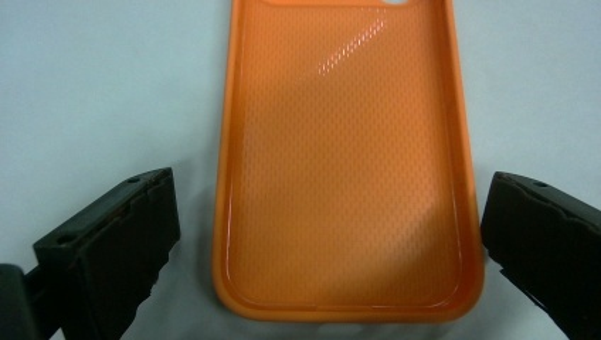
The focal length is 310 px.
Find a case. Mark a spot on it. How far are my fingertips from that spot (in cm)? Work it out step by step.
Where the fingertips would meet: pixel (328, 188), depth ~ 11.2 cm
Case: pixel (347, 163), depth ~ 9.8 cm
Ahead = object depth - fingertip depth = 9.8 - 11.2 = -1.4 cm
Right of the fingertips ~ 0.5 cm
Down from the fingertips ~ -0.9 cm
Total distance = sqrt(ahead**2 + right**2 + down**2) = sqrt((-1.4)**2 + 0.5**2 + (-0.9)**2) = 1.7 cm
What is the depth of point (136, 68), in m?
0.109
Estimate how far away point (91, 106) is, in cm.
10.5
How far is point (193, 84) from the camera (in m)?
0.107
